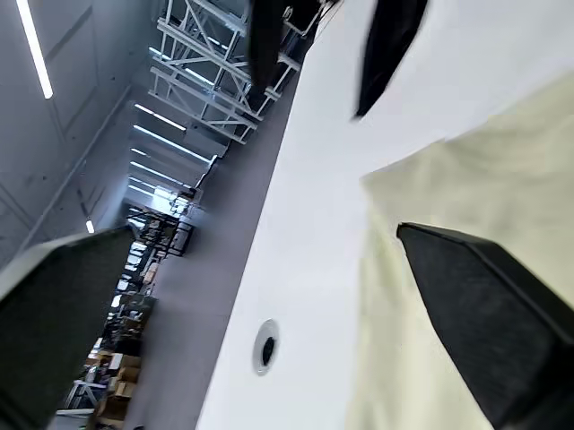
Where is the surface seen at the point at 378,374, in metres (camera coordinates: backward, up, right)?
(-0.210, -0.114, 0.070)

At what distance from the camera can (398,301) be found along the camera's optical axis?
222 millimetres

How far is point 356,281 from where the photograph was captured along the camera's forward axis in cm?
27.5

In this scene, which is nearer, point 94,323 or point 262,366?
point 94,323

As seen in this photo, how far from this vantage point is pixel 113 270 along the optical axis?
0.270 ft

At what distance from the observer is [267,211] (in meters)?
0.587

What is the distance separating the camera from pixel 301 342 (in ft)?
1.011

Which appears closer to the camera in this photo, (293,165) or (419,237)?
(419,237)

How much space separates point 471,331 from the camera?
0.063 metres

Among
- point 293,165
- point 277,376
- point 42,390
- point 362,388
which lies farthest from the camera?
point 293,165

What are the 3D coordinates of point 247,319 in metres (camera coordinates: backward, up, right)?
(-0.450, -0.152, -0.064)

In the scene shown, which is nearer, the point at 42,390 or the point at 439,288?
the point at 42,390

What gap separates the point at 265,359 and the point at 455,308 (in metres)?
0.335

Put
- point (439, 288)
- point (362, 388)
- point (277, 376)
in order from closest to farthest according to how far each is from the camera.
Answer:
1. point (439, 288)
2. point (362, 388)
3. point (277, 376)

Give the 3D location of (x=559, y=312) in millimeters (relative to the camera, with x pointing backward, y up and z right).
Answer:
(-47, -15, 48)

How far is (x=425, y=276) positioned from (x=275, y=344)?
30.8cm

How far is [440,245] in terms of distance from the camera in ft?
0.242

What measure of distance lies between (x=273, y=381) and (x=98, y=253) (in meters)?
0.304

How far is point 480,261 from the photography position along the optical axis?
60mm

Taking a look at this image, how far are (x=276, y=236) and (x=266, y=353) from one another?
0.678 feet

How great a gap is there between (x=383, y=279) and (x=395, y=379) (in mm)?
80

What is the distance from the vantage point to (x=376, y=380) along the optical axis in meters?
0.209

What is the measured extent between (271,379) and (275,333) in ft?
0.178
